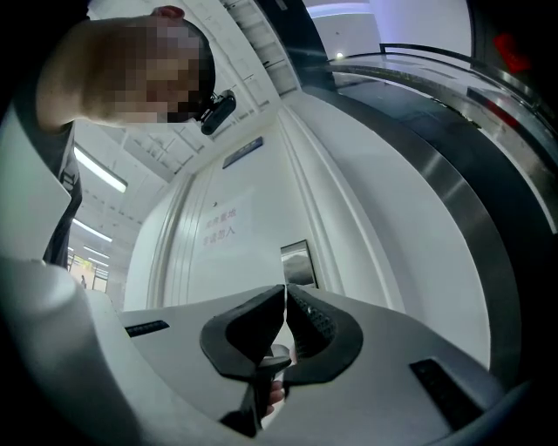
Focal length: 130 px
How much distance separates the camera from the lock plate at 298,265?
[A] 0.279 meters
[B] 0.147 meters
A
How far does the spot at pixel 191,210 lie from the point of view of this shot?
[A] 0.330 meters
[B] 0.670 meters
B
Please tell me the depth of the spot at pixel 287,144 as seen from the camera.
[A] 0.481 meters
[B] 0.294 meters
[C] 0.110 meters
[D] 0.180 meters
A
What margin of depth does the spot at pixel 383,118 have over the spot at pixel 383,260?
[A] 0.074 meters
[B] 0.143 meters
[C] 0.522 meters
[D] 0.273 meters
A
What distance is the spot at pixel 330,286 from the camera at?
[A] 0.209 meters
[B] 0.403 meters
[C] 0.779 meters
A
